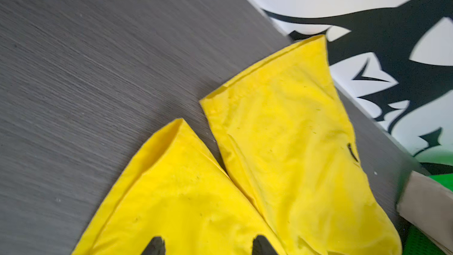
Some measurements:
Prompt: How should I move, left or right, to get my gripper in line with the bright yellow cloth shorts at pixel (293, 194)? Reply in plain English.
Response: Confirmed: right.

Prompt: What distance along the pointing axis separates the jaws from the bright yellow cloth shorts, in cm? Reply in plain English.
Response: About 19.8 cm.

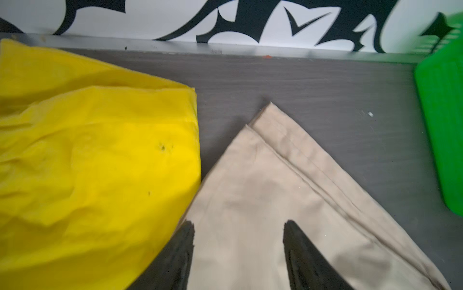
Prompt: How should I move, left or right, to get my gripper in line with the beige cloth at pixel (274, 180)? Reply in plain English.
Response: Confirmed: right.

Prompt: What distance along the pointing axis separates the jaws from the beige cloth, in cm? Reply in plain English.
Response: About 14.7 cm.

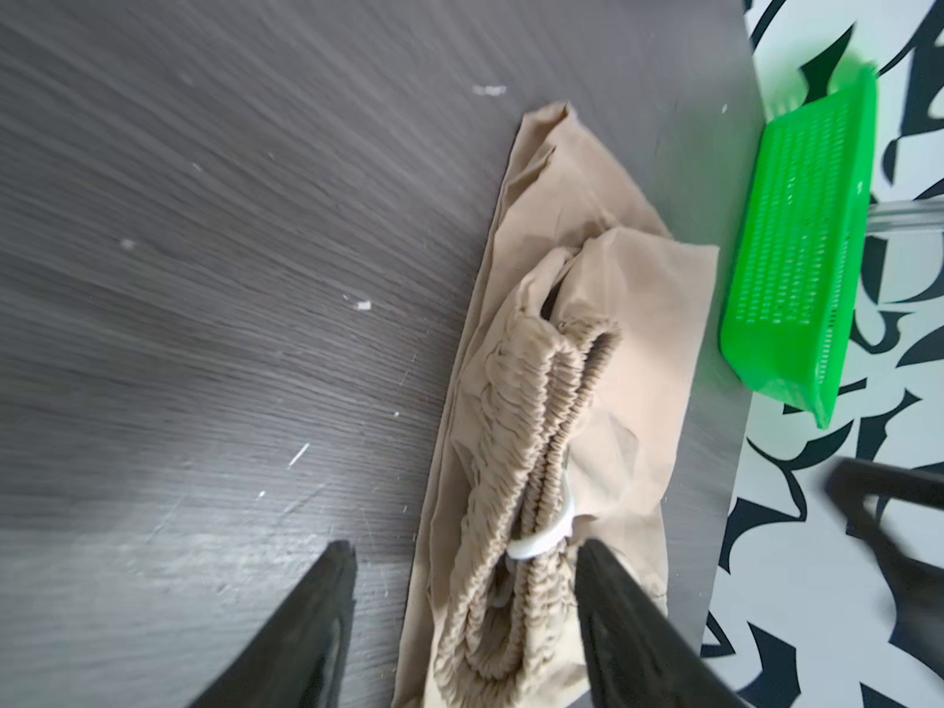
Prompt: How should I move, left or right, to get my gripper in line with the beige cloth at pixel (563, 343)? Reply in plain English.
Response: Confirmed: right.

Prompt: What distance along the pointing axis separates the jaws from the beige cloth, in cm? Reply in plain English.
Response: About 6.5 cm.

